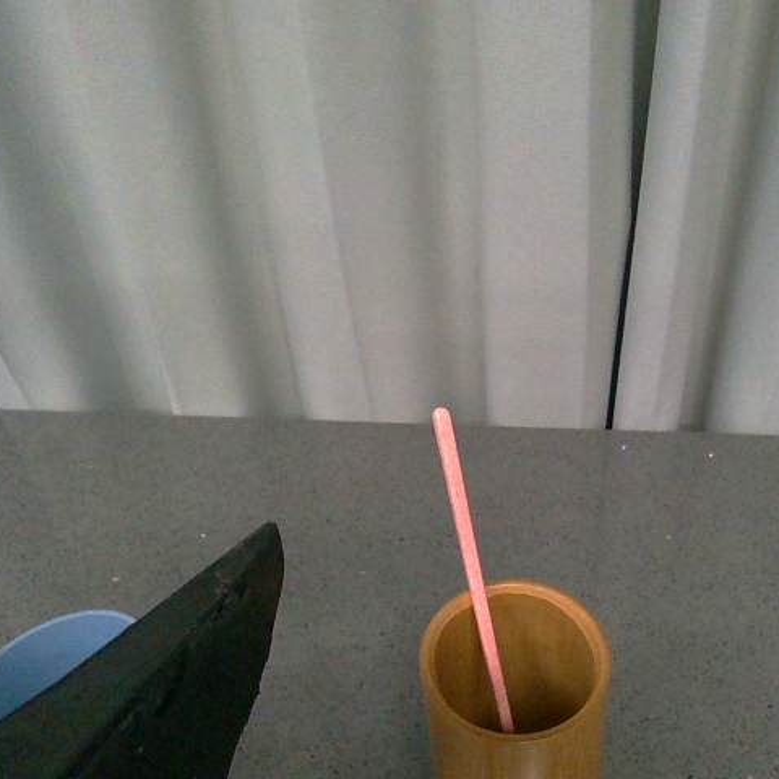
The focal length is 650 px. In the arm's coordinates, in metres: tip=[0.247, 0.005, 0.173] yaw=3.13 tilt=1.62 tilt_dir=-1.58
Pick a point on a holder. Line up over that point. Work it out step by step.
Holder: pixel (445, 727)
Spot straight below the gripper: below the image
Gap right in the image ≈ -0.029 m
Gap up in the image ≈ 0.089 m
Image right, in the arm's axes = (cos(yaw), sin(yaw)) = (cos(3.13), sin(3.13)) = (-1.000, 0.012)
Image up, in the arm's axes = (-sin(yaw), cos(yaw)) = (-0.012, -1.000)
Move = gap right × image right + gap up × image up = -0.029 × (-1.000, 0.012) + 0.089 × (-0.012, -1.000) = (0.028, -0.089) m
Target = tip + move = (0.247, 0.005) + (0.028, -0.089) = (0.275, -0.084) m
Length of the move = √(0.028² + (-0.089)²) = 0.093 m
Lined up before moving (within 0.02 m)? 0.093 ≥ 0.02, so no
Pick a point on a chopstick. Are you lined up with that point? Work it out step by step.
Chopstick: pixel (469, 568)
Spot straight below the gripper: below the image
Gap right in the image ≈ -0.020 m
Gap up in the image ≈ 0.147 m
Image right, in the arm's axes = (cos(yaw), sin(yaw)) = (cos(3.13), sin(3.13)) = (-1.000, 0.012)
Image up, in the arm's axes = (-sin(yaw), cos(yaw)) = (-0.012, -1.000)
Move = gap right × image right + gap up × image up = -0.020 × (-1.000, 0.012) + 0.147 × (-0.012, -1.000) = (0.018, -0.147) m
Target = tip + move = (0.247, 0.005) + (0.018, -0.147) = (0.265, -0.142) m
Length of the move = √(0.018² + (-0.147)²) = 0.148 m
Lined up (within 0.02 m)? 0.148 ≥ 0.02, so no
